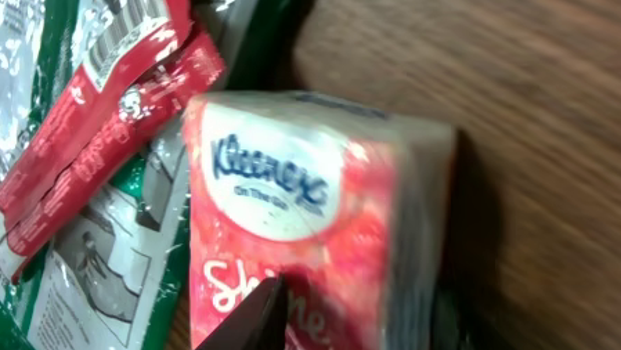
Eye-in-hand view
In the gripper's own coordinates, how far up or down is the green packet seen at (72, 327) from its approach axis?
down by 2.4in

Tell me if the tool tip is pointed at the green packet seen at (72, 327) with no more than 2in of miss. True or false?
false

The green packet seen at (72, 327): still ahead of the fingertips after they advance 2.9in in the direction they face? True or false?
false

